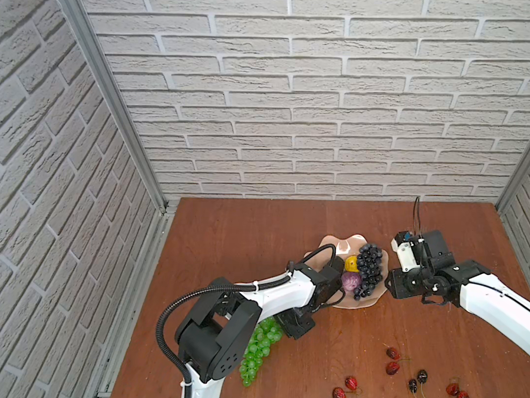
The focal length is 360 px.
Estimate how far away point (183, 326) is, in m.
0.538
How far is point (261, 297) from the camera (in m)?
0.564
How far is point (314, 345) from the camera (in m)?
0.921
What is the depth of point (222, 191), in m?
1.244
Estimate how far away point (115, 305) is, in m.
1.003
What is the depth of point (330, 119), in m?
1.042
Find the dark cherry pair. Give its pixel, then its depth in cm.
(422, 375), 84.9 cm
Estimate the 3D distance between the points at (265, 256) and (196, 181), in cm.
37.4
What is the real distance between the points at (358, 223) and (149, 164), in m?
0.707
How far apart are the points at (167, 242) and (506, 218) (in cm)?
117.4
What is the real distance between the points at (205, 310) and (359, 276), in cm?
53.5
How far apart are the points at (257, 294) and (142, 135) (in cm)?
77.8
